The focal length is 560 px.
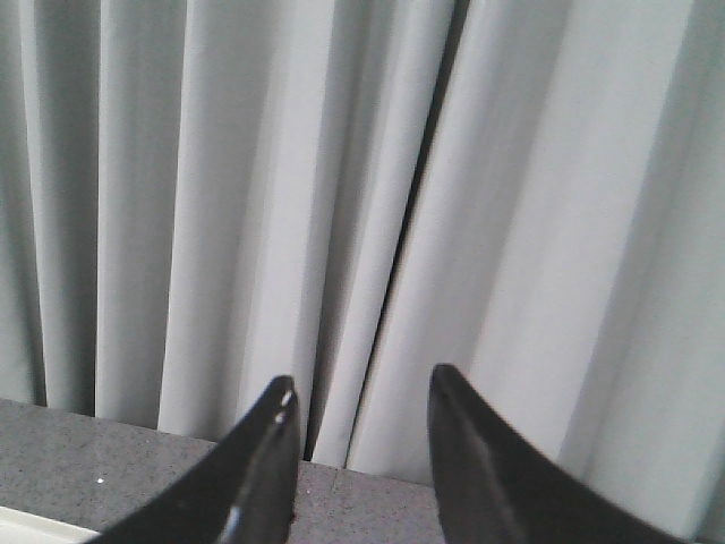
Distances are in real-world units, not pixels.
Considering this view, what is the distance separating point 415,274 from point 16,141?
480 mm

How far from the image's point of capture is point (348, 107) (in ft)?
1.89

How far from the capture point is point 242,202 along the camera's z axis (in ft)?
2.12

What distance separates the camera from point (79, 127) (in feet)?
2.11

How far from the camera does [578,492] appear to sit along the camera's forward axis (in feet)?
0.23

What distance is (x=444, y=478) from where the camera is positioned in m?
0.10

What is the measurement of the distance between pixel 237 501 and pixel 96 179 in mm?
684

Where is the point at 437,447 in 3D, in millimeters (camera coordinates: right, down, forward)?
(14, 34, 101)

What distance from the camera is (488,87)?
0.54 metres

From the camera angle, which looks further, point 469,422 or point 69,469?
point 69,469

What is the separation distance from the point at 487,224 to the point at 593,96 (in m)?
0.16

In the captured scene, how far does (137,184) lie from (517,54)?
43.5 cm

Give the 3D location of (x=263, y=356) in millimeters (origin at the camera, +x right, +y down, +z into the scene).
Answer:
(-114, 116, 667)

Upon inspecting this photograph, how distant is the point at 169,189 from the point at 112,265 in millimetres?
112

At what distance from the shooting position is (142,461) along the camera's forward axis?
2.098ft

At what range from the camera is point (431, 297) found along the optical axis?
0.61 metres

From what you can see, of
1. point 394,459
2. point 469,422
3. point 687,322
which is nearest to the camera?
point 469,422

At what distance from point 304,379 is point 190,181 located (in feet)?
0.85

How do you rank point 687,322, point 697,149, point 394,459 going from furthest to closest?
point 394,459, point 687,322, point 697,149

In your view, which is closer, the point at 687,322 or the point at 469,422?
the point at 469,422

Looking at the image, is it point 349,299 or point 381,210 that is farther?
point 349,299

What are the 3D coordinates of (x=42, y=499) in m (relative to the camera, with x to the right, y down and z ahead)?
(-0.319, 0.242, 0.566)

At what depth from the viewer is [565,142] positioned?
56.7 cm
